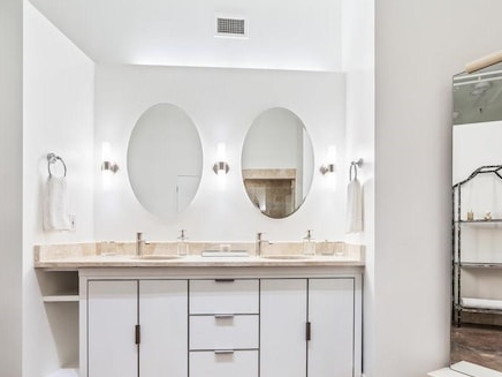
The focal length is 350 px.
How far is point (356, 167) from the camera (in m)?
2.411
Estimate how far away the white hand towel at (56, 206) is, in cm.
219.5
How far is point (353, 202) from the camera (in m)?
2.295
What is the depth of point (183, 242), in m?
2.775
